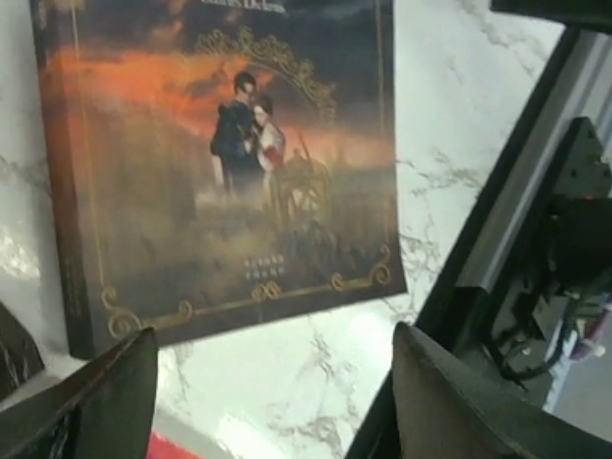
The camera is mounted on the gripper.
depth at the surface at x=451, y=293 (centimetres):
37.6
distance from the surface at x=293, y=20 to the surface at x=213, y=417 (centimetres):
16.2
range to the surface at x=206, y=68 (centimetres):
22.7
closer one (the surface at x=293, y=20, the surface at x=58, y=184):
surface at x=58, y=184
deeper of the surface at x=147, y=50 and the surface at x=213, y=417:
surface at x=213, y=417
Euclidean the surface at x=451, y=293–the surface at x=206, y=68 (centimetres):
21.5
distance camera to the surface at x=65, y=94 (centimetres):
19.4
